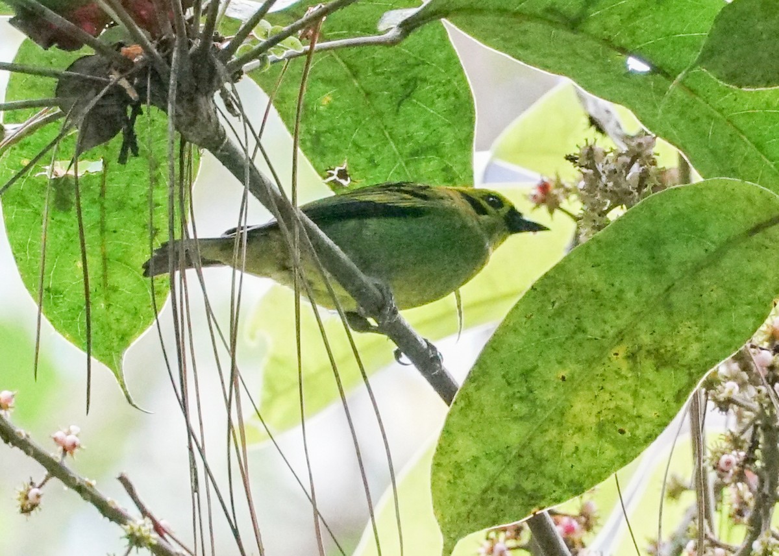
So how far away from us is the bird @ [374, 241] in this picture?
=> 18in
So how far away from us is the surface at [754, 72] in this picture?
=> 11in
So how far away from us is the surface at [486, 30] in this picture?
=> 13in
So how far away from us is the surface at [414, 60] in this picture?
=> 15in
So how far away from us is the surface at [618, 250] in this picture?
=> 12in
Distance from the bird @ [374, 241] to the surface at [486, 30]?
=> 6in
